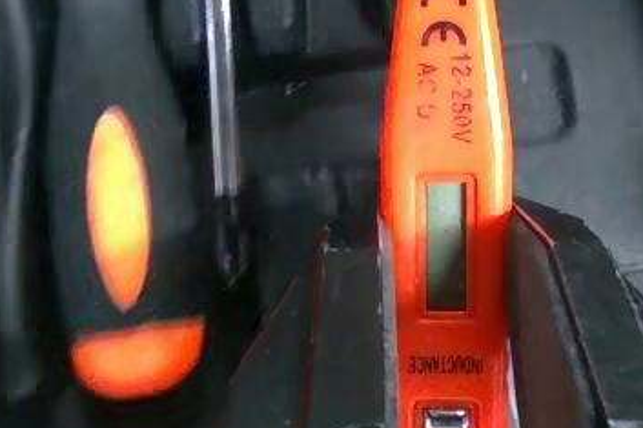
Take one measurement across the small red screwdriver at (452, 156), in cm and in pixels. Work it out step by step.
Physical size: about 1.6 cm
Endpoints: (383, 156), (512, 156)
Size in pixels = 512 - 383 = 129 px
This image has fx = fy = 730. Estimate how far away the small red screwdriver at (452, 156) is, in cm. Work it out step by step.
Distance from the camera = focal length * physical size / size in pixels = 730 * 1.6 / 129 = 9.1 cm
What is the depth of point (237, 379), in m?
0.066
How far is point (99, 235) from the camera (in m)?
0.111
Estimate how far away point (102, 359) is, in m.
0.111
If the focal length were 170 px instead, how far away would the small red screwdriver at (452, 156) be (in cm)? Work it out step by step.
Distance from the camera = focal length * physical size / size in pixels = 170 * 1.6 / 129 = 2.1 cm
